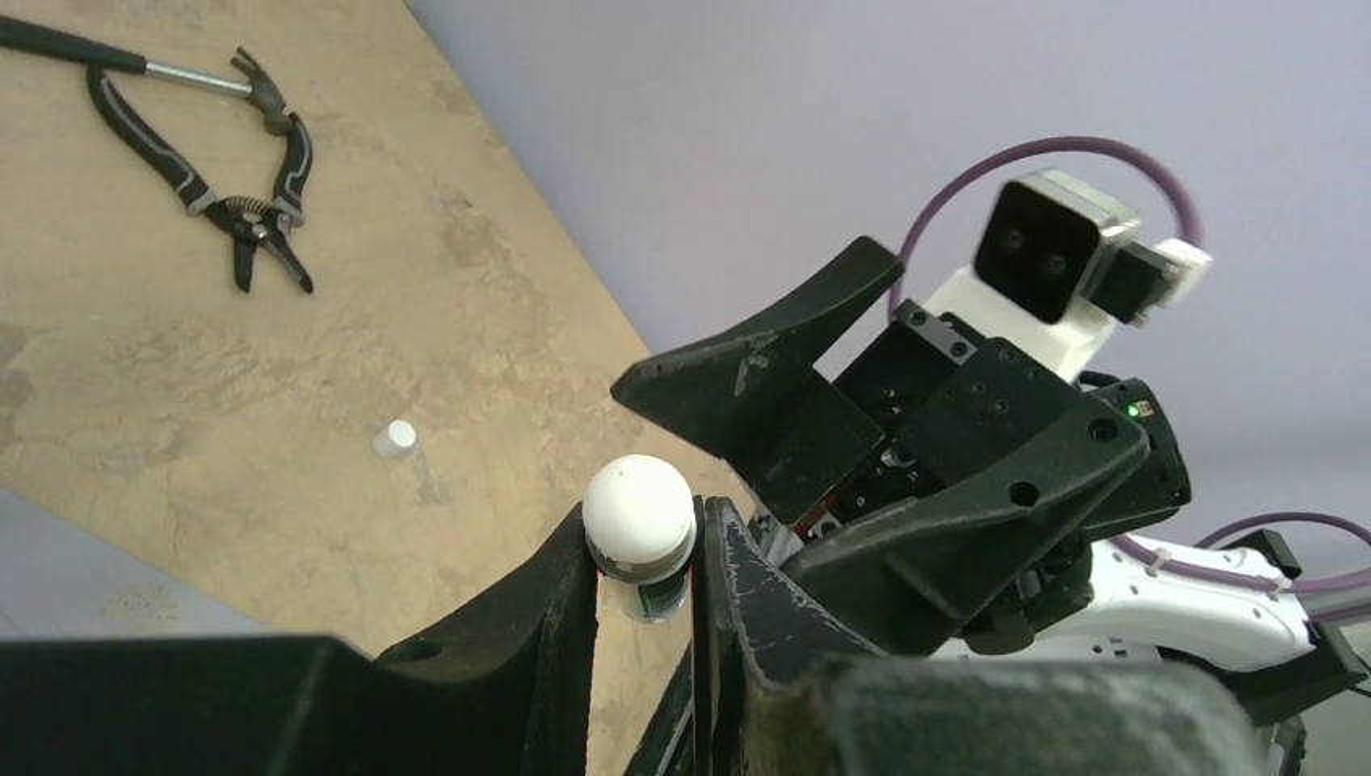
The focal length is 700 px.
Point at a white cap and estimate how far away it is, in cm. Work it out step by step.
Position in the image: (641, 500)
Edge pixels: (582, 510), (692, 510)
Size in the image = 692 - 582 = 110 px
True size ≈ 1.8 cm
Depth = focal length · true size / size in the image = 700 · 1.8 / 110 = 11.5 cm
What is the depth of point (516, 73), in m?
0.763
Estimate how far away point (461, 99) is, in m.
0.725
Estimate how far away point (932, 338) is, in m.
0.254
